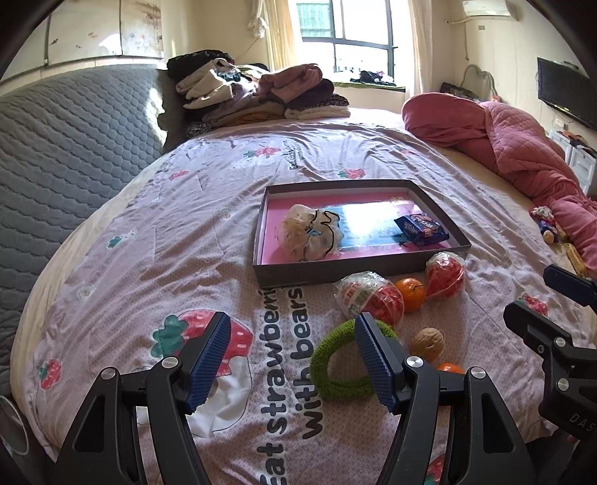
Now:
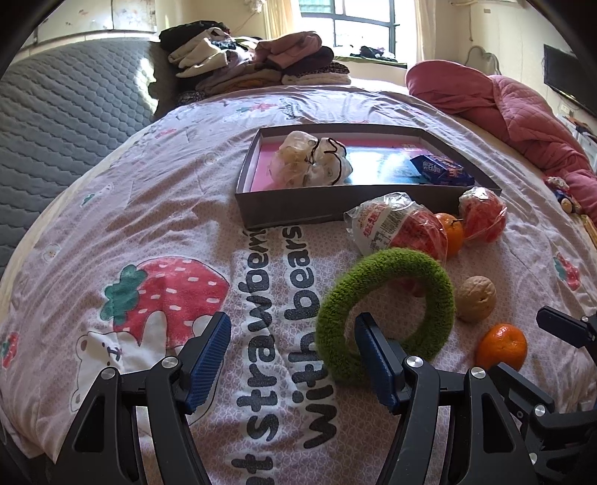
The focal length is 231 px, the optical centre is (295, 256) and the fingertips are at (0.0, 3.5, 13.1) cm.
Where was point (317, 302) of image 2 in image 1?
[312, 348]
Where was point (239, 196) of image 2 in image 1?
[256, 267]
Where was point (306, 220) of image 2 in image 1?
[306, 282]
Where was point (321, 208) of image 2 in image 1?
[316, 276]
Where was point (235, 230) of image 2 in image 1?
[252, 290]
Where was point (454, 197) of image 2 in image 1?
[423, 260]
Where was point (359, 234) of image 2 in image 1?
[341, 302]
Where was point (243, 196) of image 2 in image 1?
[257, 267]
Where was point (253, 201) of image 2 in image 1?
[265, 271]
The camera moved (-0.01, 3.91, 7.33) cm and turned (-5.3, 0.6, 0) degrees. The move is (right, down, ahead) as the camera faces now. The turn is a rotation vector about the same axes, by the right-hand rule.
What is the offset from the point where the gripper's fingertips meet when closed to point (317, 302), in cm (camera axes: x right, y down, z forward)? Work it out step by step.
Match in image 1: (312, 348)
Lens distortion: too large to triangulate
Estimated depth ≈ 14.4 cm
Right of the camera = (x - centre x) × depth / focal length = (317 - 295) × 14.4 / 231 = 1.4 cm
Down from the camera = (y - centre y) × depth / focal length = (302 - 256) × 14.4 / 231 = 2.9 cm
Offset = (right, down, depth) - fingertips = (1.4, 2.9, 14.4) - (0.0, 3.5, 13.1) = (1.4, -0.6, 1.3) cm
Between the fingers? maybe
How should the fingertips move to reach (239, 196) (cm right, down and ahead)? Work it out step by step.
Match in image 1: (256, 267)
Lens distortion: small
Without the rotation = (256, 267) rotated by (5.3, -0.6, 0) degrees = (254, 246)
Parallax in y = 246 - 196 = 50 px
Pixels from centre = 246 - 256 = -10 px
Depth = (focal length × move down - pixels from centre × move ahead) / parallax = (231 × 3.91 - (-10) × 7.33) / 50 = (903.21 - (-73.3)) / 50 = 976.51 / 50 = 19.5 cm
Right of the camera ≈ -4.9 cm
Down from the camera ≈ -5.3 cm
Offset = (right, down, depth) - fingertips = (-4.9, -5.3, 19.5) - (0.0, 3.5, 13.1) = (-4.9, -8.8, 6.4) cm
Between the fingers? no
